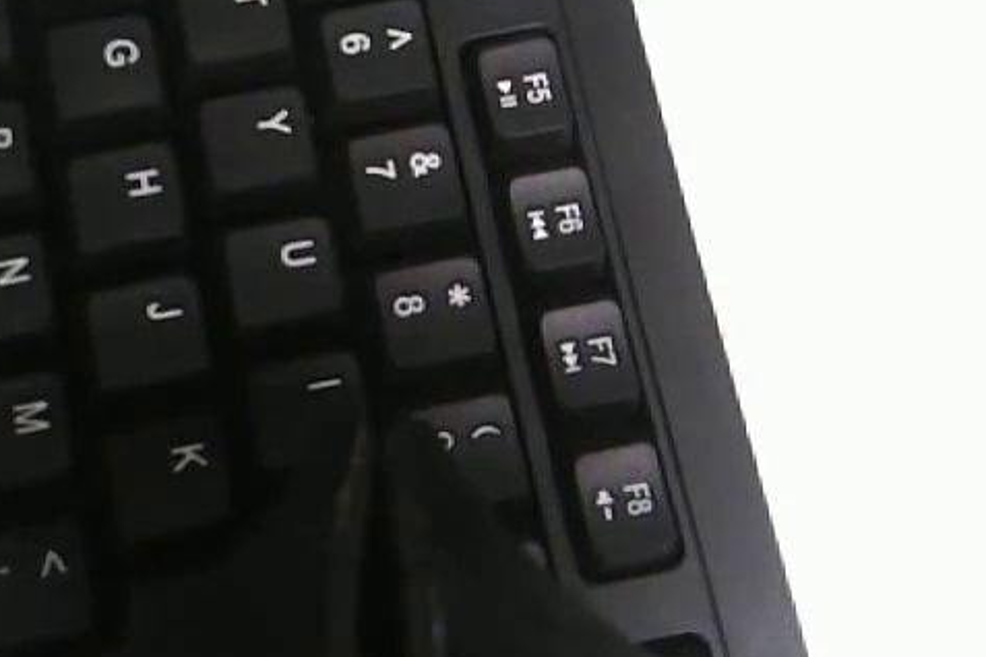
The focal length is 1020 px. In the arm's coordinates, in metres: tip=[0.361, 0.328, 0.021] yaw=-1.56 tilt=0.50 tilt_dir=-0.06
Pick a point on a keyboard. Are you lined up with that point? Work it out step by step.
Keyboard: at (197, 135)
Spot straight below the gripper: (371, 538)
Error right in the picture ≈ -0.024 m
Error up in the picture ≈ 0.053 m
Picture right, in the arm's axes = (cos(yaw), sin(yaw)) = (cos(-1.56), sin(-1.56)) = (0.011, -1.000)
Picture up, in the arm's axes = (-sin(yaw), cos(yaw)) = (1.000, 0.011)
Move = error right * picture right + error up * picture up = -0.024 * (0.011, -1.000) + 0.053 * (1.000, 0.011) = (0.053, 0.025) m
New position = tip + move = (0.361, 0.328) + (0.053, 0.025) = (0.414, 0.353) m
Length of the move = sqrt(0.053^2 + 0.025^2) = 0.059 m
Lined up (within 0.02 m)? 0.059 >= 0.02, so no
